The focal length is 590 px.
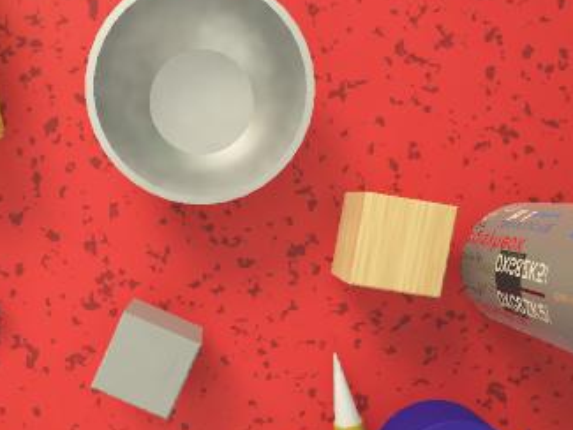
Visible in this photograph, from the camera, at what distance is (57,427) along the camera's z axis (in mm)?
248

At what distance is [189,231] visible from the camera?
25.4 centimetres

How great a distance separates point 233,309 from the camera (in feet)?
0.843

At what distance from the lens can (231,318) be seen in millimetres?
257

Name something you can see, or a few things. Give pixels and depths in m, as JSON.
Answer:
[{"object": "bowl", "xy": [200, 87], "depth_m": 0.248}, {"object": "cube", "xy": [148, 358], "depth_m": 0.220}]
